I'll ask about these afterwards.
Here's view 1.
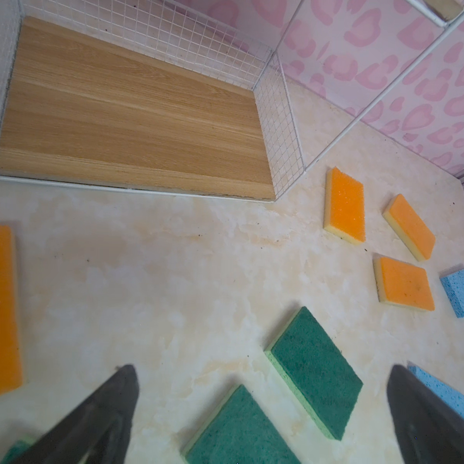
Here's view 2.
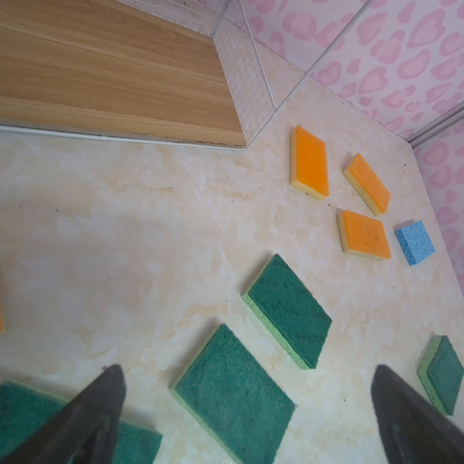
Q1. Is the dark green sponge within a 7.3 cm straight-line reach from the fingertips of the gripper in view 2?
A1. No

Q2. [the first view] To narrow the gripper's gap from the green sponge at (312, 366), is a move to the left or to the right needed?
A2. right

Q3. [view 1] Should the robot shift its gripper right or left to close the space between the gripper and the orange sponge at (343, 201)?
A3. right

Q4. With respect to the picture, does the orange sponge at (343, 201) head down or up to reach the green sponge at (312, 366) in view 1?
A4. down

